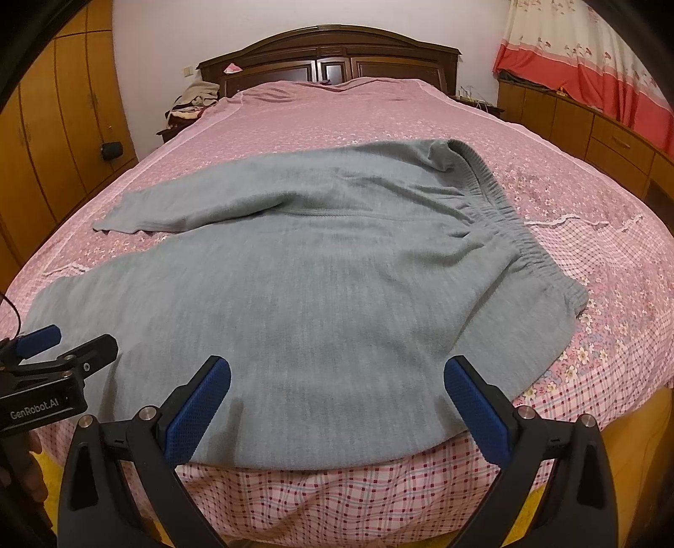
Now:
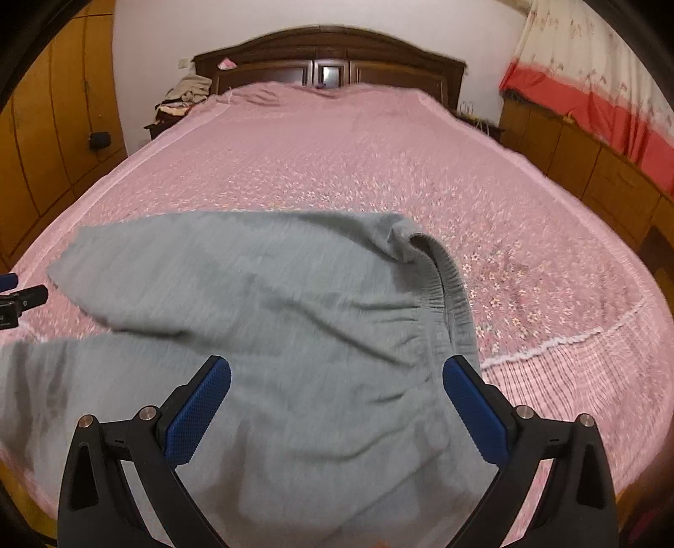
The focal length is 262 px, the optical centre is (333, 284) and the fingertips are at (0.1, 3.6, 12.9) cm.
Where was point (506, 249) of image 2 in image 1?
[517, 168]
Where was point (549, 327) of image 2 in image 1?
[563, 207]
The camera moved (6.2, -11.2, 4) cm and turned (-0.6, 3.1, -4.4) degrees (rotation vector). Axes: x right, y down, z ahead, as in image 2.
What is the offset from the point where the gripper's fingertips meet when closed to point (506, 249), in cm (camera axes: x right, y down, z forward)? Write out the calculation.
In image 1: (517, 168)
Lens distortion: too large to triangulate
Estimated depth ≈ 27.1 cm
Right of the camera ≈ 21.4 cm
Down from the camera ≈ -4.3 cm
From the fingertips = (right, down, depth) - fingertips = (21.4, -4.3, 27.1) - (0.1, 3.6, 12.9) = (21.3, -7.9, 14.2) cm
Between the fingers? no
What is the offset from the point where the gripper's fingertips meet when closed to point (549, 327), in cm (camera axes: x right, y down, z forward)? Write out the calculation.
In image 1: (563, 207)
Lens distortion: too large to triangulate
Estimated depth ≈ 18.6 cm
Right of the camera ≈ 20.8 cm
Down from the camera ≈ 4.2 cm
From the fingertips = (right, down, depth) - fingertips = (20.8, 4.2, 18.6) - (0.1, 3.6, 12.9) = (20.7, 0.6, 5.7) cm
Between the fingers? no
